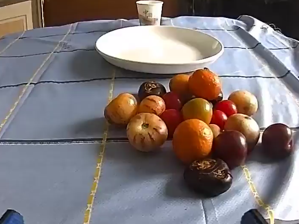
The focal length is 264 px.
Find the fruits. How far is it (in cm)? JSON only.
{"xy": [195, 123], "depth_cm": 26.5}
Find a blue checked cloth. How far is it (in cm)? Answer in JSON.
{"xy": [59, 191], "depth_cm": 25.5}
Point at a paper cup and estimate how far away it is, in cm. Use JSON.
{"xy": [149, 12], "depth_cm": 64.9}
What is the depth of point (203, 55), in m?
0.52
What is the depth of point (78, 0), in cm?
135.3
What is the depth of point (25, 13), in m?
1.31
